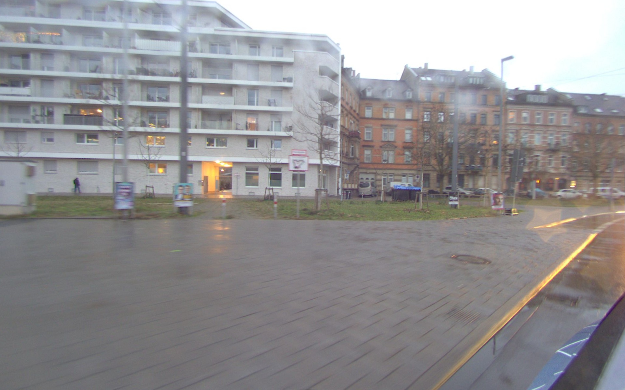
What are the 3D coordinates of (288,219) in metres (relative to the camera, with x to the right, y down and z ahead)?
(-0.70, 0.98, 11.57)

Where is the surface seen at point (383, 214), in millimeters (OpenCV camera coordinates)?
(3625, 1091, 15597)

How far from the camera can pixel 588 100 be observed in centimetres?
6062

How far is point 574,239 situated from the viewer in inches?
388

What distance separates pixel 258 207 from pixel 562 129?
210ft

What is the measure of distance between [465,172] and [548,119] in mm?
18248

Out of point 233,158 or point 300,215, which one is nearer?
point 300,215

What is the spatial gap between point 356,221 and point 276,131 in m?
26.9

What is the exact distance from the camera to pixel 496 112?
185 feet

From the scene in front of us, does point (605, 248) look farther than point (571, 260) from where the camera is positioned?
Yes

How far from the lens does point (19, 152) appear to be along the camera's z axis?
35.2m

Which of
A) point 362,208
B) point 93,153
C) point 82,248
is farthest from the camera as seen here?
point 93,153

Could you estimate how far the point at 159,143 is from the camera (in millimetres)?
36860

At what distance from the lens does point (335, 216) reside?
1361 centimetres

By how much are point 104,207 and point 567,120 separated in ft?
238

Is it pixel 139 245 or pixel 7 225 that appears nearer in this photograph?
pixel 139 245

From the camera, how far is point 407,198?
30743mm

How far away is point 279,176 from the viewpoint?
126 ft

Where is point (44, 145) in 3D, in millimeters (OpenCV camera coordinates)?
(-29014, -4875, 35467)

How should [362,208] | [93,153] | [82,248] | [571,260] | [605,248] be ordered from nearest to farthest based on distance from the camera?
[82,248]
[571,260]
[605,248]
[362,208]
[93,153]

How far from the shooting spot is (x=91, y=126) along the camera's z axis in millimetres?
35355

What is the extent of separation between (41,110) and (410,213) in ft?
133

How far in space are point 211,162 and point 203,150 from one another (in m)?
3.21
